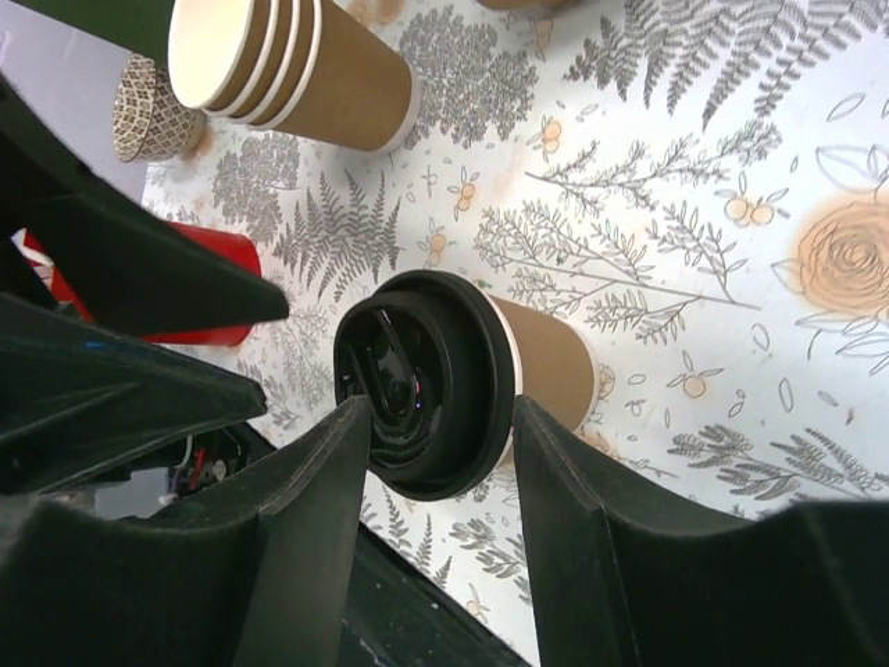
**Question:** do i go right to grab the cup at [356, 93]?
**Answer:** No

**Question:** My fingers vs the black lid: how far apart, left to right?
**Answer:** Probably 0.7 centimetres to the left.

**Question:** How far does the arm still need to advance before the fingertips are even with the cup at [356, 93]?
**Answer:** 23.2 centimetres ahead.

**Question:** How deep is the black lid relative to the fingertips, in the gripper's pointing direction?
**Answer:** Something like 3.9 centimetres.

